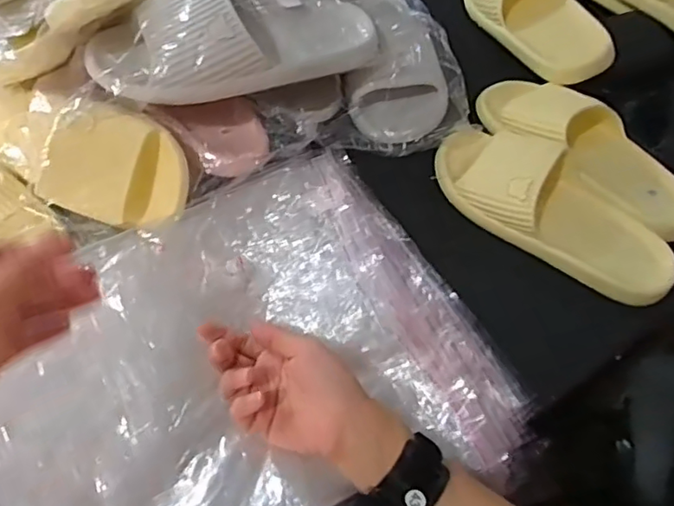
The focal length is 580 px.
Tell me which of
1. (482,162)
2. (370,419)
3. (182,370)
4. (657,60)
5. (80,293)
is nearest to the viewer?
(80,293)

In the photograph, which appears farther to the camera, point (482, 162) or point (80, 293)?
point (482, 162)

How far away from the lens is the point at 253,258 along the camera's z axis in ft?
1.608

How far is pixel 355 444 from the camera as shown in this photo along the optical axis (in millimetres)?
403

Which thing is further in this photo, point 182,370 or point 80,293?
point 182,370

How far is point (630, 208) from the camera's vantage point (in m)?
0.566

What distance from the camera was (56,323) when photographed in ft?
1.118

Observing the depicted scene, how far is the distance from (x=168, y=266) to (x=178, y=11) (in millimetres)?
223

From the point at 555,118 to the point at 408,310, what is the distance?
0.278 metres

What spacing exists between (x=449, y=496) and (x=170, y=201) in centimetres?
32.2

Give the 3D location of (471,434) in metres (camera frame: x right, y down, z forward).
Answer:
(0.100, 0.134, 0.440)

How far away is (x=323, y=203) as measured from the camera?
0.490 meters

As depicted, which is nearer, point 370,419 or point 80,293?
point 80,293

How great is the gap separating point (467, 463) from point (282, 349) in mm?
161

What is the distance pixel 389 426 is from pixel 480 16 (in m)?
0.552

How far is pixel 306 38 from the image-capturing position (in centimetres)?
56.3

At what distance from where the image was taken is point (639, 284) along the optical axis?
1.715ft

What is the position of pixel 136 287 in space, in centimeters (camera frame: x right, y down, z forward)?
(-16.4, 2.8, 46.7)

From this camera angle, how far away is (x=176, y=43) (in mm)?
485

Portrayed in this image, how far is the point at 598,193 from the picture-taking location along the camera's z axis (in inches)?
22.63

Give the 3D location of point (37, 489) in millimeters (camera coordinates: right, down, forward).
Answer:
(-207, 163, 399)

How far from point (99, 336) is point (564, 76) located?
0.609 m

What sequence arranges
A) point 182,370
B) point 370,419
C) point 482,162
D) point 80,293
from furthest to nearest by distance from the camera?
point 482,162 > point 182,370 > point 370,419 > point 80,293
